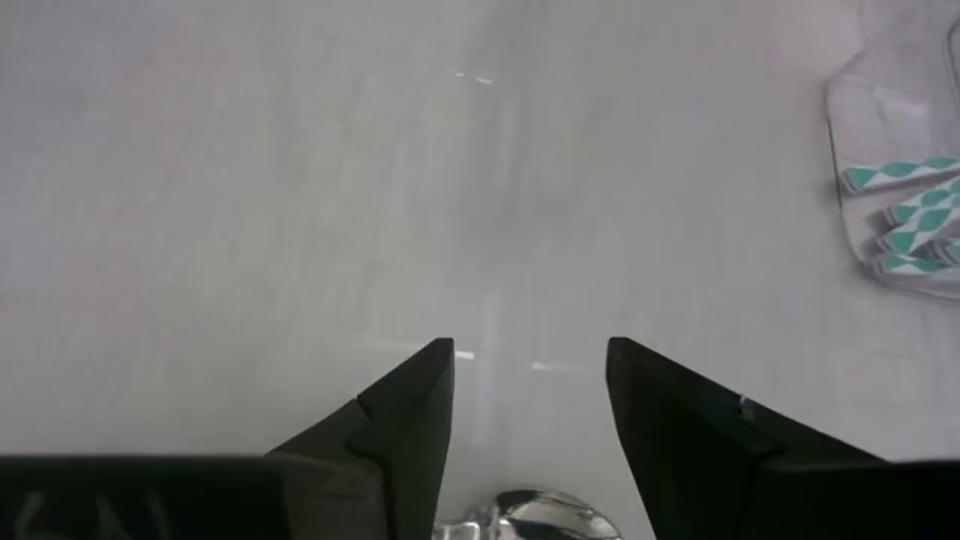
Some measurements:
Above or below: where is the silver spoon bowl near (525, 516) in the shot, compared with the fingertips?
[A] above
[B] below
B
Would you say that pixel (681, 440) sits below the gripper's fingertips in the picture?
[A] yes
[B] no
A
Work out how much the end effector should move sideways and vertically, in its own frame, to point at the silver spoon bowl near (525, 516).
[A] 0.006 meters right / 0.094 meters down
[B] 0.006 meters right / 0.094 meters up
A
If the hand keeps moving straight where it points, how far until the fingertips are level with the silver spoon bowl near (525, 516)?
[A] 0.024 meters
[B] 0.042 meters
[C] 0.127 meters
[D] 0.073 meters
B
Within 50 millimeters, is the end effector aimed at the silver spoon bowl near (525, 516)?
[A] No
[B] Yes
A
